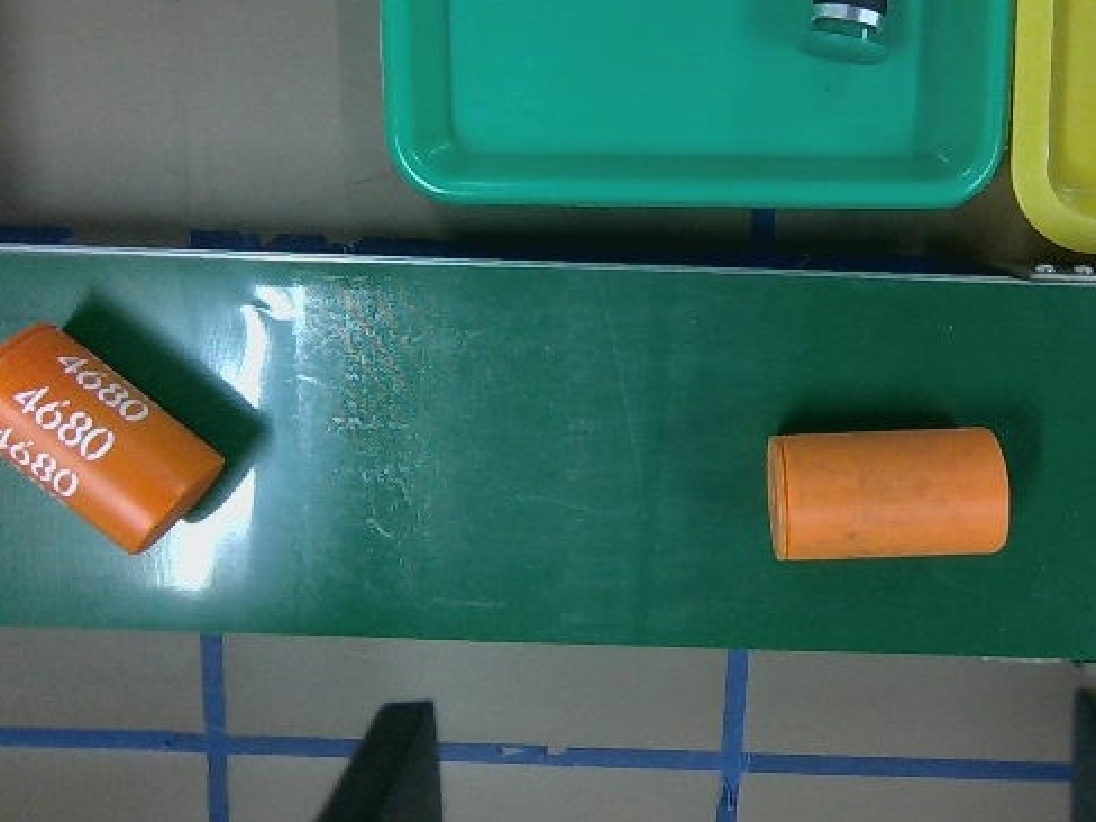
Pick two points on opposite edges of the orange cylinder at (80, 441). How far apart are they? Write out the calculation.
True size ≈ 4.7 cm
Edges: (45, 488), (127, 382)
Size in the image = √((127 − 45)² + (488 − 382)²) = 134 px
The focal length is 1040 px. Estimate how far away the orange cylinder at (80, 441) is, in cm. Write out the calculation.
Distance = focal length × true size / size in the image = 1040 × 4.7 / 134 = 36.5 cm
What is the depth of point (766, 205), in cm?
42.9
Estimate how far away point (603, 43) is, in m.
0.44
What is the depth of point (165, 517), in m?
0.38
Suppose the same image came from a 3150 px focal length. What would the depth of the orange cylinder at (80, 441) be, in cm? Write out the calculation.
Distance = focal length × true size / size in the image = 3150 × 4.7 / 134 = 110.5 cm
